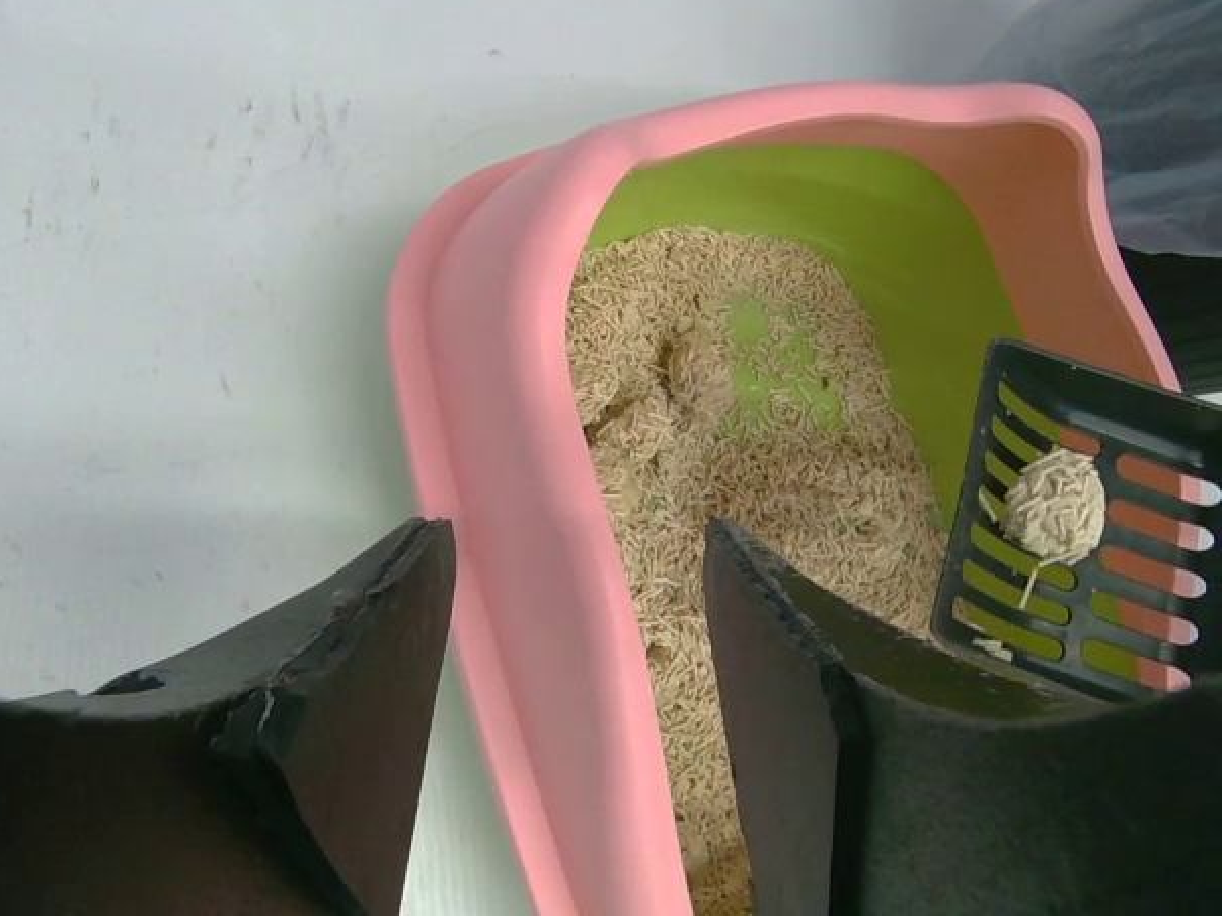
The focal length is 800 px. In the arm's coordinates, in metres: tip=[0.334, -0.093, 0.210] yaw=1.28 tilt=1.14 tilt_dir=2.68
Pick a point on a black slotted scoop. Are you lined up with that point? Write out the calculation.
Black slotted scoop: pixel (1121, 623)
Going straight down, the gripper lands at: (415, 580)
Gap right in the picture ≈ 0.183 m
Gap up in the picture ≈ -0.016 m
Picture right, in the arm's axes = (cos(yaw), sin(yaw)) = (cos(1.28), sin(1.28)) = (0.287, 0.958)
Picture up, in the arm's axes = (-sin(yaw), cos(yaw)) = (-0.958, 0.287)
Move = gap right × picture right + gap up × picture up = 0.183 × (0.287, 0.958) + (-0.016) × (-0.958, 0.287) = (0.068, 0.171) m
Target = tip + move = (0.334, -0.093) + (0.068, 0.171) = (0.402, 0.078) m
Length of the move = √(0.068² + 0.171²) = 0.184 m
Lined up (within 0.02 m)? 0.184 ≥ 0.02, so no
